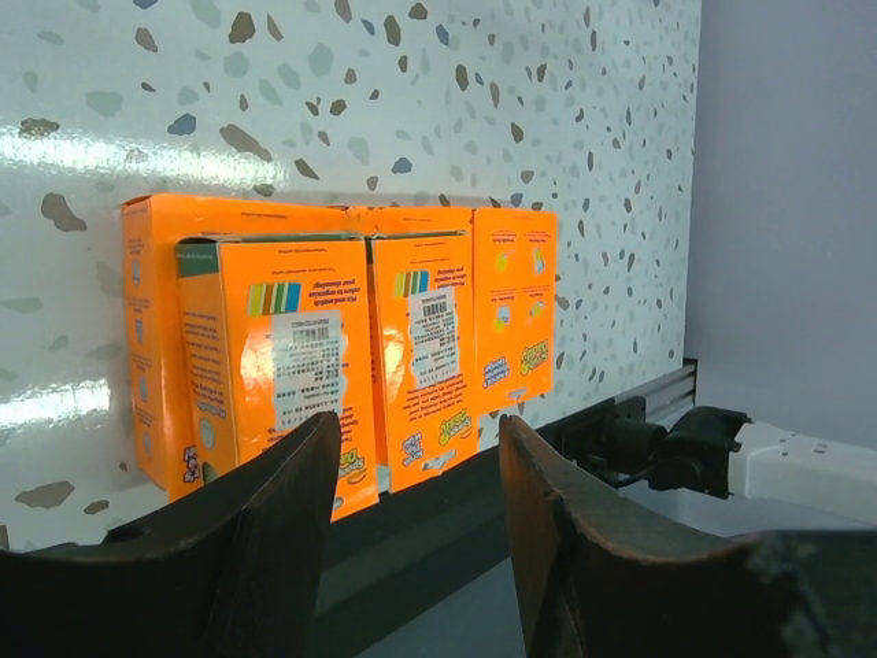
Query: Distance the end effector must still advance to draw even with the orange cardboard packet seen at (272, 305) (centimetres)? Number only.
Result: 7.3
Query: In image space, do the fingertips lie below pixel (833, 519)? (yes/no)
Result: No
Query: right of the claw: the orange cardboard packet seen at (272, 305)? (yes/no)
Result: No
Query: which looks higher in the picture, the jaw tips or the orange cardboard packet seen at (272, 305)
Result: The orange cardboard packet seen at (272, 305)
